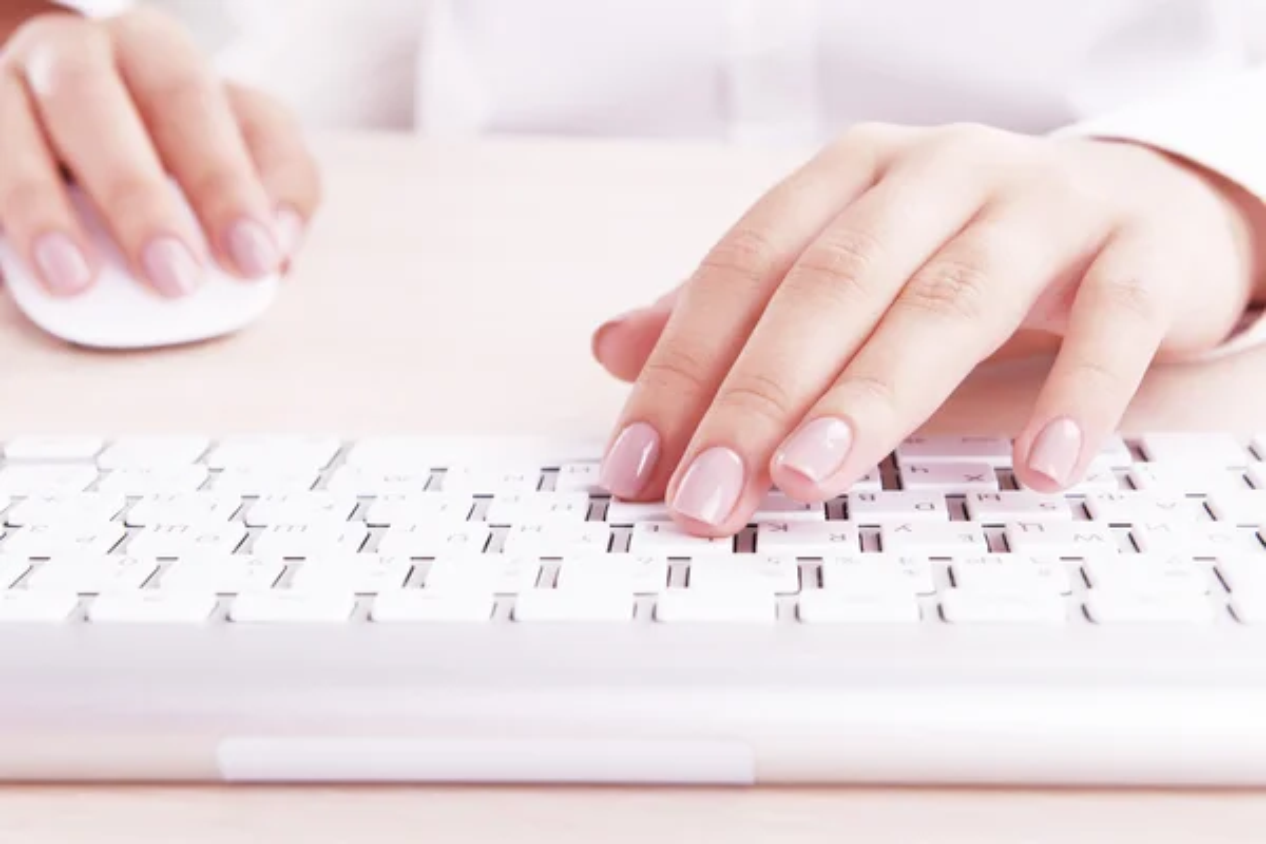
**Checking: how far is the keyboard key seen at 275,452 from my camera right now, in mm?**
380 mm

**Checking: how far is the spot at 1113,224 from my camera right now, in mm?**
427 mm

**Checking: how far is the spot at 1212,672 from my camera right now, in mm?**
300 mm

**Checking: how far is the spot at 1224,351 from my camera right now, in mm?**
452 mm

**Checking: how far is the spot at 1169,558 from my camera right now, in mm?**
325 mm

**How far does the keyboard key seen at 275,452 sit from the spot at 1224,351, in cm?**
20.1 cm

